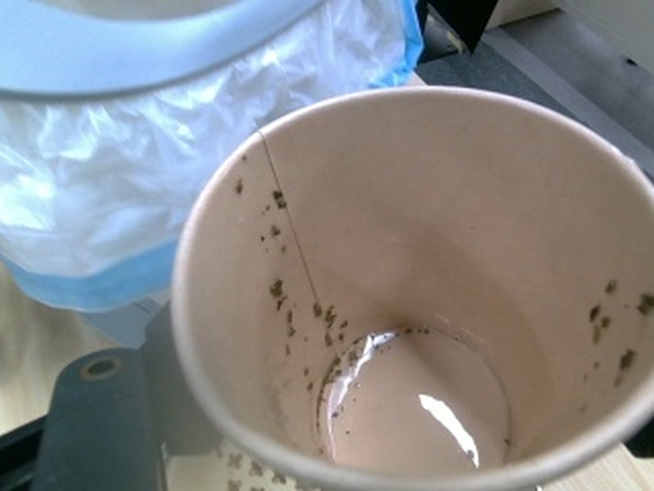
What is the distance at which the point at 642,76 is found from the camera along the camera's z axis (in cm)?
165.9

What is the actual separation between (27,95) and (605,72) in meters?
2.043

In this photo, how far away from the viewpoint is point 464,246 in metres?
0.128

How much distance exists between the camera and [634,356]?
0.066m

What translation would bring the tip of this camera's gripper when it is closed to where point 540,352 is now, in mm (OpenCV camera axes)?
(38, 22, 0)

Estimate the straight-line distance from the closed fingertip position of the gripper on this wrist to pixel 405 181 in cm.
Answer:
2.4

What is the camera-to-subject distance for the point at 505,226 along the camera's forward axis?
0.355 feet

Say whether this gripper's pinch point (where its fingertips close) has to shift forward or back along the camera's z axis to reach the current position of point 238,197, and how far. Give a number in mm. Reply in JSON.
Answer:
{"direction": "back", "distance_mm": 24}

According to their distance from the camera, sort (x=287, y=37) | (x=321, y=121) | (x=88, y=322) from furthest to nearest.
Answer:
1. (x=88, y=322)
2. (x=287, y=37)
3. (x=321, y=121)

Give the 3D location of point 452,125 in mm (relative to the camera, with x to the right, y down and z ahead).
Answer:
(28, -26, 96)

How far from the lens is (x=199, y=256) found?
77 mm

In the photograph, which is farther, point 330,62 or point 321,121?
point 330,62

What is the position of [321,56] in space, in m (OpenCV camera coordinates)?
(-0.002, -0.075, 0.177)

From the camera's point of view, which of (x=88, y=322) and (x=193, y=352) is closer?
(x=193, y=352)

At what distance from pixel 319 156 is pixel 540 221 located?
5.1 centimetres

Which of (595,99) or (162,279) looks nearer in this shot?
(162,279)

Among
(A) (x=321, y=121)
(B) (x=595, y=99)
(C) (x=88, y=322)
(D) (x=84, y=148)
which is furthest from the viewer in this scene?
(B) (x=595, y=99)

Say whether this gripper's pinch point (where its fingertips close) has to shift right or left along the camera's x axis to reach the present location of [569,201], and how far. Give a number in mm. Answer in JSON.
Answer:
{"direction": "right", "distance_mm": 31}

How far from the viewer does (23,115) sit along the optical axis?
14.3cm

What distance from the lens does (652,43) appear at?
1241 millimetres

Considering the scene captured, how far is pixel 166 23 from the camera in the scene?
0.146 m

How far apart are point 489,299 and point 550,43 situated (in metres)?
2.016

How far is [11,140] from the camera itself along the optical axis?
0.493 feet

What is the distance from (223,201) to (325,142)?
0.027 m

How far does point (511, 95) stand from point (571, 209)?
1.694 metres

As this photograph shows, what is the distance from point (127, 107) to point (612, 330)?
0.470ft

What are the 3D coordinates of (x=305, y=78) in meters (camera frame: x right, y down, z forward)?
(-0.008, -0.065, 0.173)
